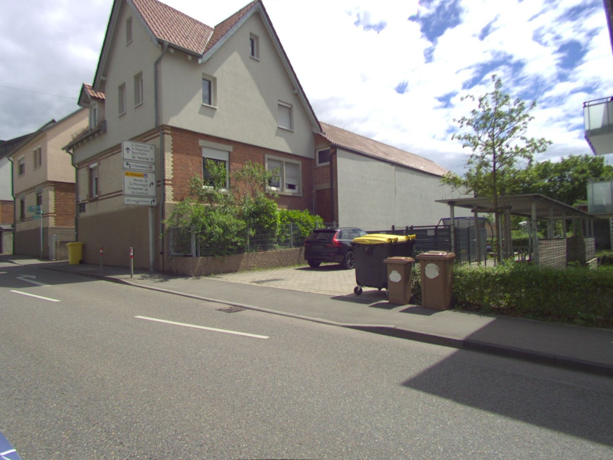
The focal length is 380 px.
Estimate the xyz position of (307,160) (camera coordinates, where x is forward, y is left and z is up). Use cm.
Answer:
(2024, -4, 354)

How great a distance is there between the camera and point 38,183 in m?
24.0

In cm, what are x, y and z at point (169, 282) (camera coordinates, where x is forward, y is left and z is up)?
(1110, 407, -152)

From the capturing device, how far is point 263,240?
51.4ft

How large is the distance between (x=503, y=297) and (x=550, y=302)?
2.66ft

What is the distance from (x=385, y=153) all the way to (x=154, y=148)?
1657cm

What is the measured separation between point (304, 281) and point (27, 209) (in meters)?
24.7

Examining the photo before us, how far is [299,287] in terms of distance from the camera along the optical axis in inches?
392

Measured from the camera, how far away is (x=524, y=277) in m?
6.73

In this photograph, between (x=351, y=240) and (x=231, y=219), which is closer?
(x=351, y=240)

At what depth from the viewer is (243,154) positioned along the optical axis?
662 inches

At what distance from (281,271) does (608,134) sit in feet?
43.1

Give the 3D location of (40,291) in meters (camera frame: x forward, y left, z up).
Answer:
(9.61, 7.00, -1.57)

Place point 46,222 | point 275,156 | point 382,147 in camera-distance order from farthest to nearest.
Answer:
point 382,147 > point 46,222 > point 275,156

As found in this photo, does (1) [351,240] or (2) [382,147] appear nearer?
(1) [351,240]

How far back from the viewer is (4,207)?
32567 millimetres

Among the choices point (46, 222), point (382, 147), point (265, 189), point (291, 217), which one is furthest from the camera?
point (382, 147)

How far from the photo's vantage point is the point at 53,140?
2284 cm

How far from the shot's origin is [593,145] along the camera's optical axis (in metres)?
16.9

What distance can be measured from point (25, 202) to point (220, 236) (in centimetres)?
2155

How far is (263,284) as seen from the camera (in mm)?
10295

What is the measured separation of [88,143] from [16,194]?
1535 centimetres

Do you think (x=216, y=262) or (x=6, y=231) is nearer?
(x=216, y=262)
